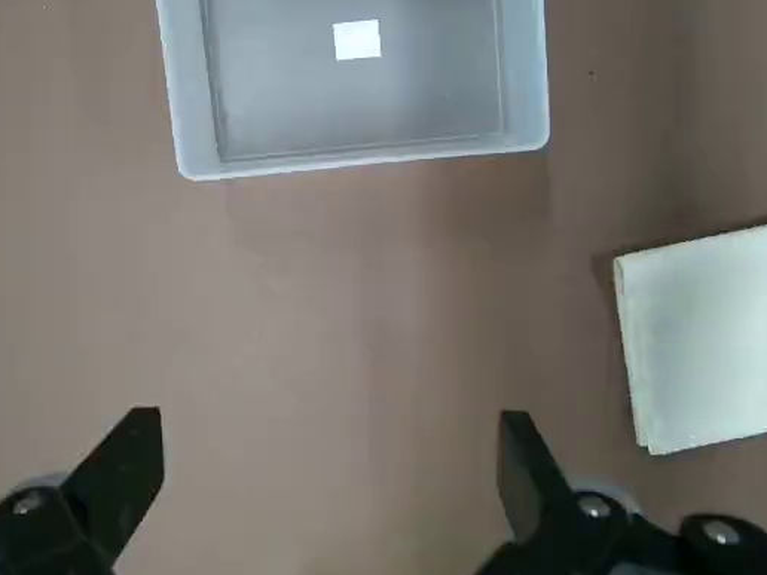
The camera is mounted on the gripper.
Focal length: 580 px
Along the approach direction, how far must the gripper still advance to reach the box at (350,158), in mm? Just the number. Answer: 396
Does the extended centerline of the gripper come within 30 millimeters of the box at (350,158)? Answer: No.
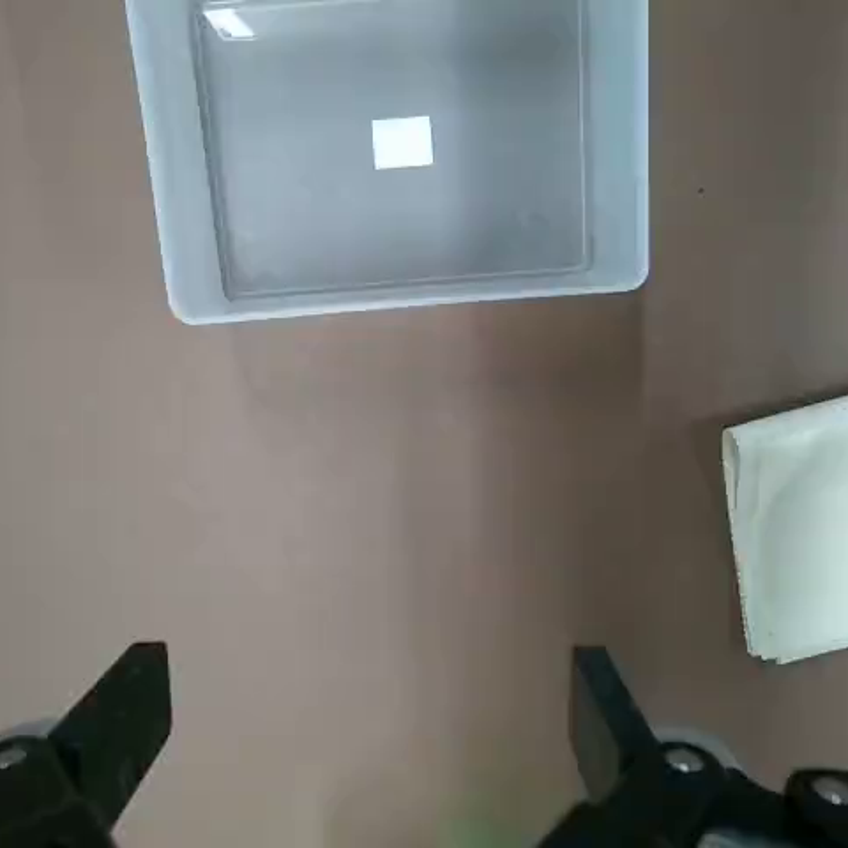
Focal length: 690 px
Along the approach direction, how far must the gripper still advance to reach the box at (181,212), in mm? Just the number. Answer: 350
